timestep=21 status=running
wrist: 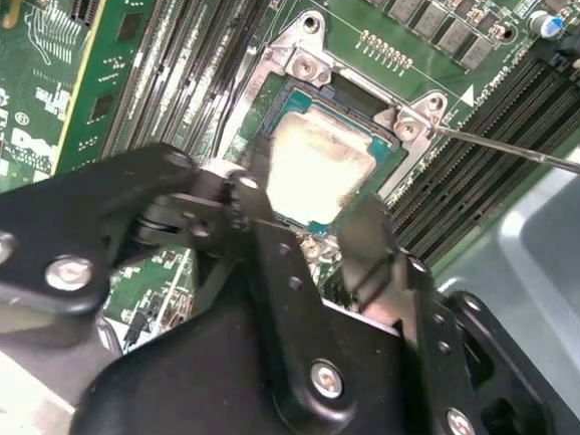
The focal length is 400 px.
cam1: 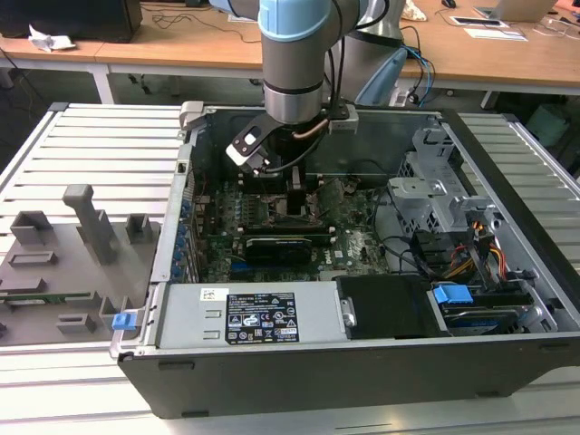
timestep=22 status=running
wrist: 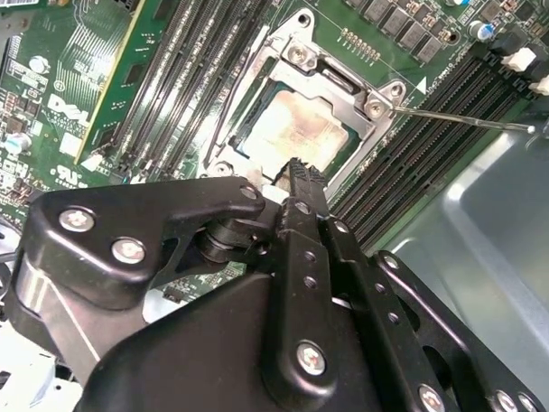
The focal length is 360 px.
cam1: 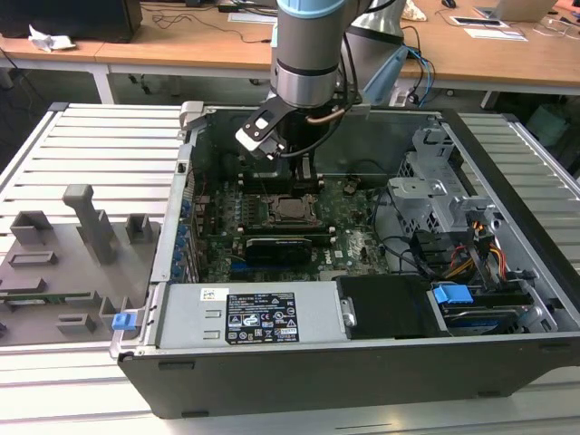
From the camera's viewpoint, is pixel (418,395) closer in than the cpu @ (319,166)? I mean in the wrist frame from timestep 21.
yep
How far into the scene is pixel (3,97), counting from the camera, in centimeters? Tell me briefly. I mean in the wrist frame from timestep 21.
Pixel (3,97) is at a depth of 15.1 centimetres.
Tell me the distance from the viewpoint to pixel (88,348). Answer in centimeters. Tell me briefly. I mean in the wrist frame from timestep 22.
Along the camera's viewing axis, pixel (88,348) is 6.1 centimetres out.
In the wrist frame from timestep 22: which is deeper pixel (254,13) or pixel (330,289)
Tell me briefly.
When pixel (254,13) and pixel (330,289) are compared by camera distance, the farther is pixel (254,13).
